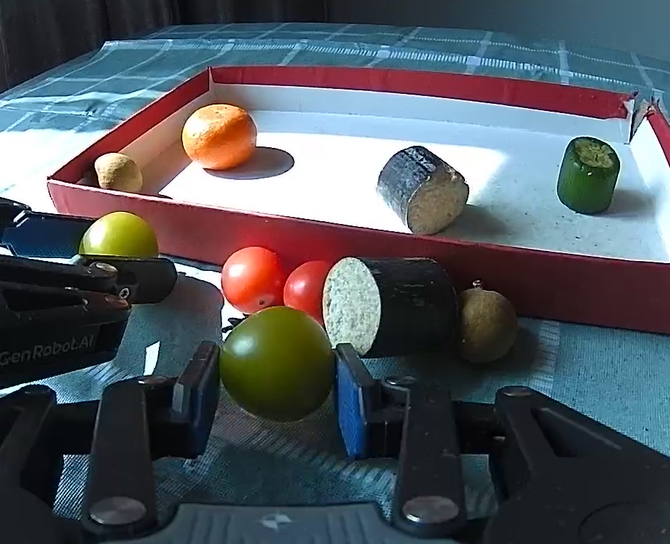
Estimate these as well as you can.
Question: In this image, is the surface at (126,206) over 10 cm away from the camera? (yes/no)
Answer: yes

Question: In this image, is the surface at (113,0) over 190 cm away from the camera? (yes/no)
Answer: no

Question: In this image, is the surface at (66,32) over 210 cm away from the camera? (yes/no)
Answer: no

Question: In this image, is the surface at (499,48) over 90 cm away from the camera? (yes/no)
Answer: no

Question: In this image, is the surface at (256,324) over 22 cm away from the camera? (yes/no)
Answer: no

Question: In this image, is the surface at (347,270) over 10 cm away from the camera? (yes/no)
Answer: yes

